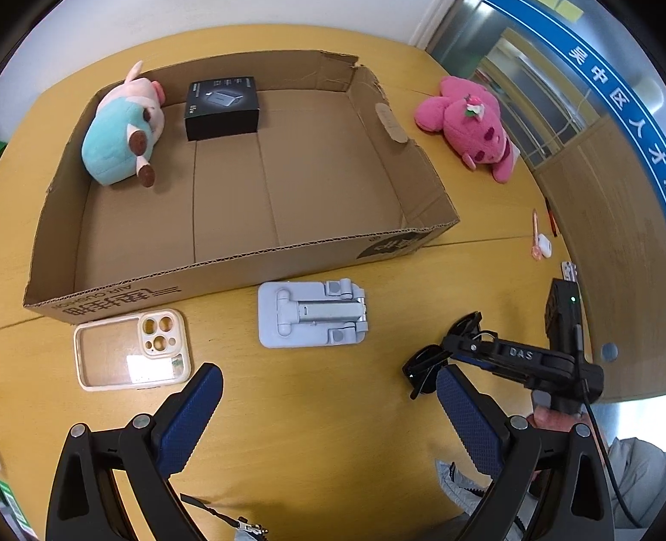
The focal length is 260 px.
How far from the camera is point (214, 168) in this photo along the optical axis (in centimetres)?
27.6

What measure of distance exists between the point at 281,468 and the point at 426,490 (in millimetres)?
175

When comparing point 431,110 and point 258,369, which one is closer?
point 258,369

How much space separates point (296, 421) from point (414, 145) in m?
0.320

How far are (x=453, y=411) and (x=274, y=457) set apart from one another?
192 mm

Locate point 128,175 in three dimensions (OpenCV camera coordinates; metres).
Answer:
(-0.233, -0.115, 0.221)

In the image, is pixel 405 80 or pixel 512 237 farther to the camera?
pixel 405 80

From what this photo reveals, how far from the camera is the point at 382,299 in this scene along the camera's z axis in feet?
0.919

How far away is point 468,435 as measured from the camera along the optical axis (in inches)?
2.81

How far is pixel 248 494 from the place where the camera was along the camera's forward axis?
6.82 inches

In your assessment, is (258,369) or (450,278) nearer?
(258,369)

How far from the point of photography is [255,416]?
0.207 m

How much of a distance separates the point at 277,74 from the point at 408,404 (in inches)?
19.15

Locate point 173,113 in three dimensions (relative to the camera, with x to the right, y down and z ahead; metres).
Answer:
(-0.237, -0.243, 0.292)

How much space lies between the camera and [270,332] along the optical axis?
230 millimetres

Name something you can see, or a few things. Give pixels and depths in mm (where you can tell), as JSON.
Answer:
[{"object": "cardboard box", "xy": [231, 199], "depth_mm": 268}, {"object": "blue banner", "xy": [625, 100]}]

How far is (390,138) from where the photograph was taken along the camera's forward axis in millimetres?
309

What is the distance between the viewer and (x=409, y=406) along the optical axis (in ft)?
0.805
